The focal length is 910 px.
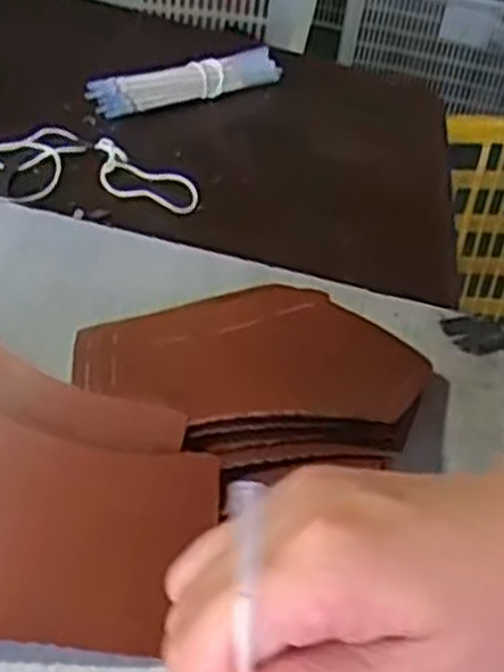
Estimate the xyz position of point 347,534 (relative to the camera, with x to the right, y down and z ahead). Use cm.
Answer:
(2.3, 4.8, 22.1)

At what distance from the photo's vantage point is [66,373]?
402 millimetres

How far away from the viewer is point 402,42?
2.42 m

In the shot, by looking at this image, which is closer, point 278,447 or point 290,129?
point 278,447

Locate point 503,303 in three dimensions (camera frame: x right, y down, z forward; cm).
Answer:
(33.3, -4.3, 123.5)

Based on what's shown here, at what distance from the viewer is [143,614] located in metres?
0.30

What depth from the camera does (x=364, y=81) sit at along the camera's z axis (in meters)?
0.64

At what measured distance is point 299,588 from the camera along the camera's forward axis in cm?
21.7

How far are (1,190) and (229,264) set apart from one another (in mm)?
141

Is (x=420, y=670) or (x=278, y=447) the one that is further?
(x=278, y=447)

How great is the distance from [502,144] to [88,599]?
93.4 cm

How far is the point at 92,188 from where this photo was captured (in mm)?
525

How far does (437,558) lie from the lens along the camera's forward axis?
22.2 centimetres

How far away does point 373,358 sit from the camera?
401 millimetres

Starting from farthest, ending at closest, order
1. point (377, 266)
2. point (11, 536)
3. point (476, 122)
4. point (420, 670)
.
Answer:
1. point (476, 122)
2. point (377, 266)
3. point (11, 536)
4. point (420, 670)

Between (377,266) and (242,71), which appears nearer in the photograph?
(377,266)

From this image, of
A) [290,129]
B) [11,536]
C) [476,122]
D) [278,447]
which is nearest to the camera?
[11,536]

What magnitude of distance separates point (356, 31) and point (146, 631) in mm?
2397

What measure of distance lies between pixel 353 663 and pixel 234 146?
0.42 metres

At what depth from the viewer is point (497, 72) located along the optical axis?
2.38 meters

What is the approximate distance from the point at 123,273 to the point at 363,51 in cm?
221.2

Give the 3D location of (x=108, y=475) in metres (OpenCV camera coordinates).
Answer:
(-0.052, 0.050, 0.326)

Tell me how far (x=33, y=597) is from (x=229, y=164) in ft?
1.14
